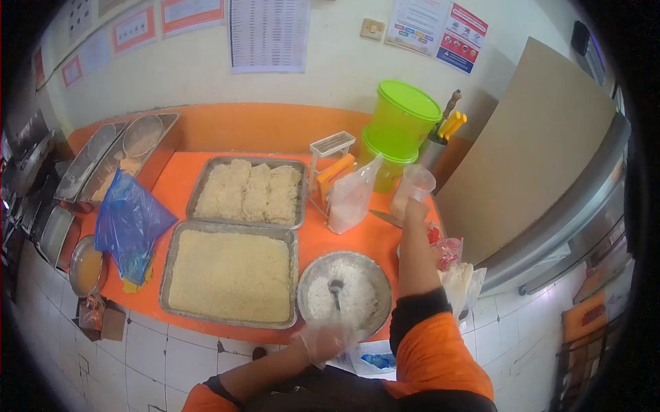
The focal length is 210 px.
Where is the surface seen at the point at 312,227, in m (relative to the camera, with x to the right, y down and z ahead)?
(-0.013, 0.070, 0.664)

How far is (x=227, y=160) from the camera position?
0.724m

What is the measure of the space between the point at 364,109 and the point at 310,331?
2.699 feet

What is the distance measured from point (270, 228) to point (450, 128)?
0.676m

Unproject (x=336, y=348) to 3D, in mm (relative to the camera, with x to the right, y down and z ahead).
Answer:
(35, 253, 308)

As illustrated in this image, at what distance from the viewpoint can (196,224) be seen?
555 mm

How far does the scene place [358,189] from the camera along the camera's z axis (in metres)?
0.511

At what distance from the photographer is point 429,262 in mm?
369

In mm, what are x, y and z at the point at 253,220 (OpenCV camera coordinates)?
(-184, 46, 601)

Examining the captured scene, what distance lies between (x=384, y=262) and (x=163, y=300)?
656 mm

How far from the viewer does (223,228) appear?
1.861 ft

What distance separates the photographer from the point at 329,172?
54.0cm

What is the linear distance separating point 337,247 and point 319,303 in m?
0.190

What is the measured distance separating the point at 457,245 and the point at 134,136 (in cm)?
134.9

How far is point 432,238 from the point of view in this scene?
0.539 meters

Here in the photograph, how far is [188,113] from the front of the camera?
2.548 feet

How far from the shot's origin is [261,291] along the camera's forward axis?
1.594ft
